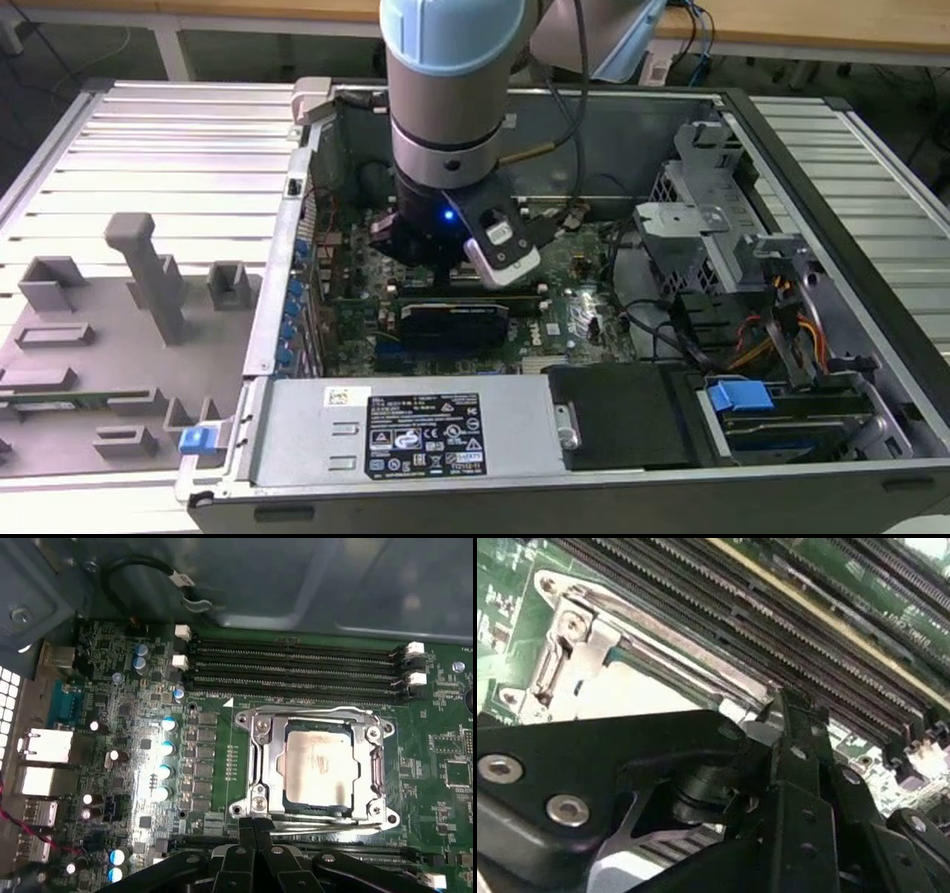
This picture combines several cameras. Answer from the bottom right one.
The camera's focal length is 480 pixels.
The picture puts point [614, 651] at a depth of 0.163 m.
Measured point to point, the cover at [574, 638] and point [544, 670] are 0.019 m apart.
The picture puts the cover at [574, 638] at a depth of 0.165 m.
The estimated depth of point [544, 670] from the camera is 0.175 m.
Out of point [945, 657] and point [720, 706], closest to the camera is point [945, 657].
